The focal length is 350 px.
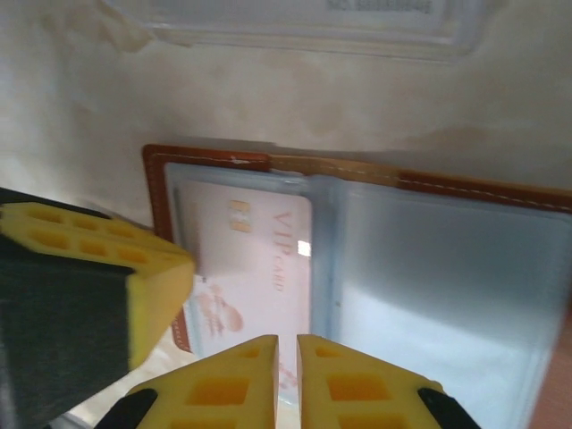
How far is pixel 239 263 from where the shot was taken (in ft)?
0.448

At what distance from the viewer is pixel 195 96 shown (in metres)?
0.128

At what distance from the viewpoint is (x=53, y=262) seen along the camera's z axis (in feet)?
0.287

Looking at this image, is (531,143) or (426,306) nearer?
(531,143)

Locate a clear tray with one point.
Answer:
[304, 27]

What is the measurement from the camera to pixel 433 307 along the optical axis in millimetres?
113

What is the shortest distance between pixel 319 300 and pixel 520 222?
6.8cm

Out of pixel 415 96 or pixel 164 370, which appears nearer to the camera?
pixel 415 96

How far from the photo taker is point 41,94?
0.537ft

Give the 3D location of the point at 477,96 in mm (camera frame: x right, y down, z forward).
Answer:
(50, -32, 92)

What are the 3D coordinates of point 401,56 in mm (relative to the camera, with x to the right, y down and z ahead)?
(32, -44, 96)

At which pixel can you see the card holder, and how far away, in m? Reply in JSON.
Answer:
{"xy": [384, 268], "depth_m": 0.116}

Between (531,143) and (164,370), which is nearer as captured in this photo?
(531,143)

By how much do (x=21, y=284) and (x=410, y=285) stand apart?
108 mm

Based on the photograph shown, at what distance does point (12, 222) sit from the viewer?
9.8cm

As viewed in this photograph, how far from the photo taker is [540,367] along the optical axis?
10.5 centimetres

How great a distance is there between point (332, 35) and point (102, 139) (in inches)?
4.43

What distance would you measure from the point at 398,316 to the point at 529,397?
46 millimetres

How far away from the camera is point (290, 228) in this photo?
12.1 cm
